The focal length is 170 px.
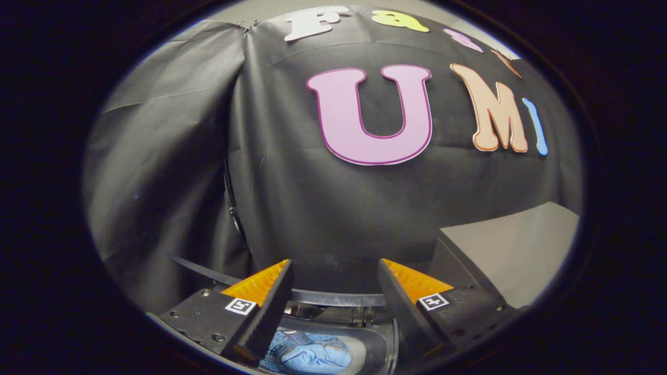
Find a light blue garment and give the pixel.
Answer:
(312,357)

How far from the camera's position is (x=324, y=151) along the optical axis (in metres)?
0.328

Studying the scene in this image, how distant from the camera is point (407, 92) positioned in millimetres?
265

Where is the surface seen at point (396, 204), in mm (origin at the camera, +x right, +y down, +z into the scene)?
(117, 23, 324)

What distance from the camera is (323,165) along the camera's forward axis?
1.086ft

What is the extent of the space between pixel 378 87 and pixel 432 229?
37.0 cm

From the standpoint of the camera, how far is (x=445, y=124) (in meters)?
0.282

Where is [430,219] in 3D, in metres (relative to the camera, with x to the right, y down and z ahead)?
(0.198, 0.060, 0.322)

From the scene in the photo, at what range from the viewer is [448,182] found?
0.305m

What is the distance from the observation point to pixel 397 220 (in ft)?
1.080

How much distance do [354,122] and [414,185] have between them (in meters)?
0.181

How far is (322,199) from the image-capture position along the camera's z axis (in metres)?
0.339

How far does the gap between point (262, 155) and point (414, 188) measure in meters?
0.330

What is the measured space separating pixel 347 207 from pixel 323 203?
0.050 metres

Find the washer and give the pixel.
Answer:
[372, 346]

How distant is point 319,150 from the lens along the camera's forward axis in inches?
12.91
